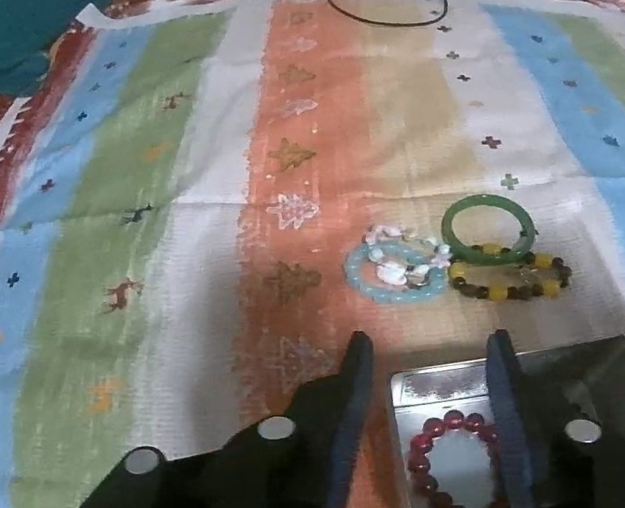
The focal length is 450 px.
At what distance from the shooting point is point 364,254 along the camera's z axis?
1.105 ft

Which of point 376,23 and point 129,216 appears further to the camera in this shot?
point 376,23

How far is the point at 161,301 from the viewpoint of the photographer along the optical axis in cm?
32.3

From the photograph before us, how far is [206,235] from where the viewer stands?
35.4 centimetres

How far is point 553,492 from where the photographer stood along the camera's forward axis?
0.203 feet

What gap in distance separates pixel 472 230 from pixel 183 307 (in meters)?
0.23

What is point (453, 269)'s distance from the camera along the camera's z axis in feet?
1.06

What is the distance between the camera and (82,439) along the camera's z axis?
0.26 metres

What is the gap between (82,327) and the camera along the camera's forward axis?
0.32 meters

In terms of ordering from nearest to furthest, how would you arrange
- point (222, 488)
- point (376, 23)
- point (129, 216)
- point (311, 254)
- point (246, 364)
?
point (222, 488)
point (246, 364)
point (311, 254)
point (129, 216)
point (376, 23)

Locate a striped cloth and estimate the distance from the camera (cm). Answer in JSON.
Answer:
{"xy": [163, 160], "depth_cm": 41.5}

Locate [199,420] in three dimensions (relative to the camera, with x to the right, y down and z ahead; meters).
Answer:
(-0.075, 0.102, 0.265)

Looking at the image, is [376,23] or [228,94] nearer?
[228,94]

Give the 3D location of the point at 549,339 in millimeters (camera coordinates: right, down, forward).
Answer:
(162, 62, 280)

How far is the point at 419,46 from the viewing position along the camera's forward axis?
1.671 feet

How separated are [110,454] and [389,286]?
9.02 inches

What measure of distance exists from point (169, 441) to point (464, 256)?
0.25 meters

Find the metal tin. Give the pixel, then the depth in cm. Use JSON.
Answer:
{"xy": [421, 381], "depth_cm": 22.4}

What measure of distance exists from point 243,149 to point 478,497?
34.2 cm
